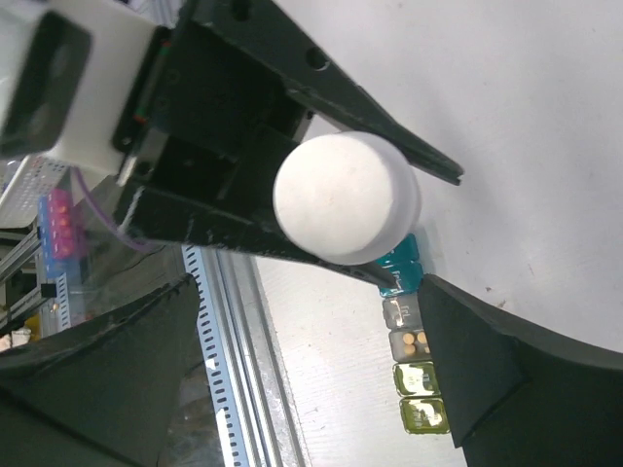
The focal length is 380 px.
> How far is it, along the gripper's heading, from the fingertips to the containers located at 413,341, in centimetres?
around 5.7 cm
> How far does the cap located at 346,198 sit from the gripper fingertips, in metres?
around 0.044 m
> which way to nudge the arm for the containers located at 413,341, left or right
right
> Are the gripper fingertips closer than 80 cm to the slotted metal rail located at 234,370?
yes
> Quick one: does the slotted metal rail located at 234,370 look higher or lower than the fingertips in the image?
lower
